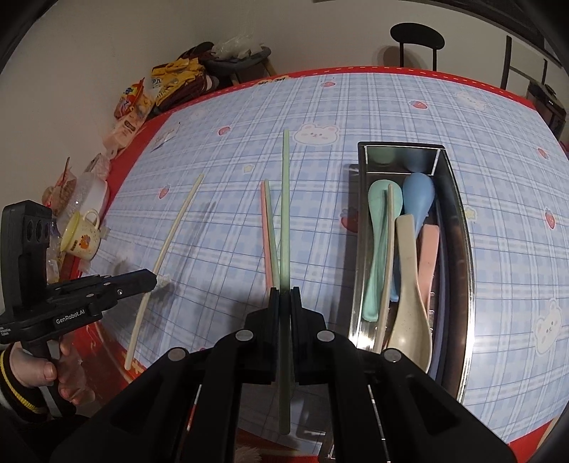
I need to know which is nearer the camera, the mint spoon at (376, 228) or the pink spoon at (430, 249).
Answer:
The pink spoon is closest.
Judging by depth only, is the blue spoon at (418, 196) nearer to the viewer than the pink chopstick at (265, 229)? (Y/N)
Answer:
Y
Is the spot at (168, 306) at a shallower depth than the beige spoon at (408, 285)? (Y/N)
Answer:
N
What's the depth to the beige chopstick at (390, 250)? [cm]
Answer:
16.1 cm, roughly.
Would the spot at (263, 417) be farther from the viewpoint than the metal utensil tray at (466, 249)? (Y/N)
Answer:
Y
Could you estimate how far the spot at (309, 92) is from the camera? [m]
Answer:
It's roughly 0.352 m from the lens.
